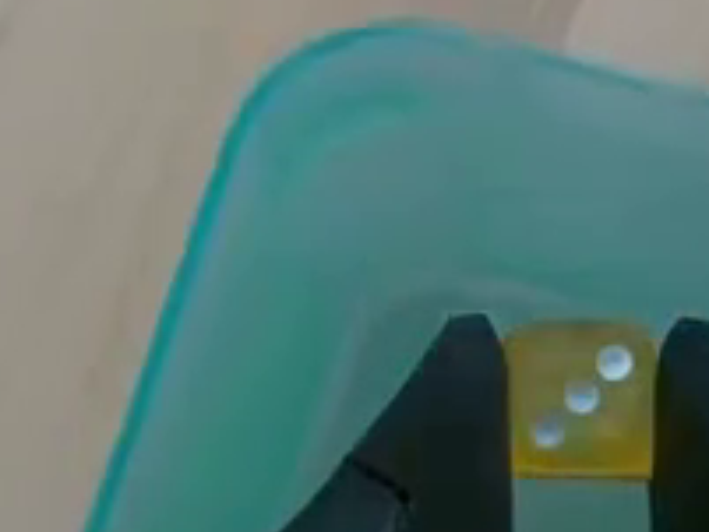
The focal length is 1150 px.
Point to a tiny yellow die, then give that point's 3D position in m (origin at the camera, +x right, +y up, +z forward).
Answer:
[580,396], at (0.019, -0.011, 0.095)

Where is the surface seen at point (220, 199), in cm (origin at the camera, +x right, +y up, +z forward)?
(-2.1, 1.1, 18.5)

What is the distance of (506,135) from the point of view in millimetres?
183

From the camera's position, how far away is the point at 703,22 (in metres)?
0.187

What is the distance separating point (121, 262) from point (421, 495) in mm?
118

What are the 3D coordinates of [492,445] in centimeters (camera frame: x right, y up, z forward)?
(1.0, -1.2, 8.1)

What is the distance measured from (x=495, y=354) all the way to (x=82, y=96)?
0.115 metres

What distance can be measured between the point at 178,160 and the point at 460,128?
0.046 meters

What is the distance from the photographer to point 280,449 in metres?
0.170

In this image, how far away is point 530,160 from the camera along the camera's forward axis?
18.1 cm

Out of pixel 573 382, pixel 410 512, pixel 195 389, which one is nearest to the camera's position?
pixel 410 512

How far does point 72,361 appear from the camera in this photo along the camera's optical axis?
17.9cm

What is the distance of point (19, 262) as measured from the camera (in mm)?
185

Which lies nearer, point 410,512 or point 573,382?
point 410,512

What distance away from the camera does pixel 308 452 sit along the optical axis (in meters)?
0.169

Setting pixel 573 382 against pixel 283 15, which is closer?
pixel 573 382

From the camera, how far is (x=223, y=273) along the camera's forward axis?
0.180 m
